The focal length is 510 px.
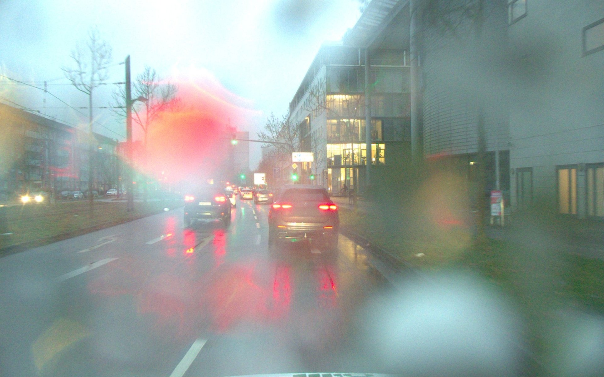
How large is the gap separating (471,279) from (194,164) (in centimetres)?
1488

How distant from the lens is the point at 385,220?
64.1 feet

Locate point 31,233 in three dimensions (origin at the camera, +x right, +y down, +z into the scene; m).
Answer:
(-8.11, 1.35, 14.98)

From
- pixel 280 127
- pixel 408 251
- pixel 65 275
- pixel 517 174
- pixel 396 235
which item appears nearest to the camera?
pixel 65 275

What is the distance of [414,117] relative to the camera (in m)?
41.8

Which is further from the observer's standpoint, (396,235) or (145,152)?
(145,152)

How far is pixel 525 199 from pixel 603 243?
1309 centimetres

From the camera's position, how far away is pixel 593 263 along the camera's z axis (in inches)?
340

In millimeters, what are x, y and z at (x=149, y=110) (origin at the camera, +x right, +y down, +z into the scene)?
(-10927, -4998, 35372)

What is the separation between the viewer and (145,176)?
35205 millimetres

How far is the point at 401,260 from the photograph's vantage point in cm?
1013

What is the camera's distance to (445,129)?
40146 millimetres

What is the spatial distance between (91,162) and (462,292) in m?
19.4

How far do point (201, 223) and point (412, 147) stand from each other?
82.9ft

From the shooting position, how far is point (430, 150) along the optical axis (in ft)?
142

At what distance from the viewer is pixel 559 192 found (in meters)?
22.4

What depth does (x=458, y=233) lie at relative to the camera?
14370 millimetres

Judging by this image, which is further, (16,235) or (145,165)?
(145,165)

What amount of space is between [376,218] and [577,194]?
27.4 ft

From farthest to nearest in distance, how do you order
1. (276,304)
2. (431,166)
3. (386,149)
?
(386,149), (431,166), (276,304)

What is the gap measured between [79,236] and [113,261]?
629 cm

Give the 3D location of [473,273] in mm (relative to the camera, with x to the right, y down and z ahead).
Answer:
(2602, 1310, 7924)

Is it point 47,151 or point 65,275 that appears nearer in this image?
point 65,275
